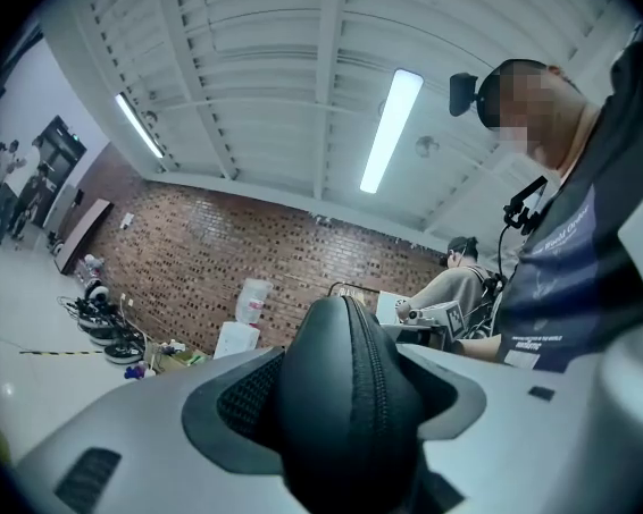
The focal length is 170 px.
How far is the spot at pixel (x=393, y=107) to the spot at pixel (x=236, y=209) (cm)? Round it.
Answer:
roughly 221 cm
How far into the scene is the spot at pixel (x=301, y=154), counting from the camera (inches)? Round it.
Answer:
roughly 78 in
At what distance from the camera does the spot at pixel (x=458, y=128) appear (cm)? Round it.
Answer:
roughly 106 cm
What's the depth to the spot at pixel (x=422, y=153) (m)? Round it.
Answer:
roughly 1.11 m
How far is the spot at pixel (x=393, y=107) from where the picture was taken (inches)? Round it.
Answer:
roughly 34 in
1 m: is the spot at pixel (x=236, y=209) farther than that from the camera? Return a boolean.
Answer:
true
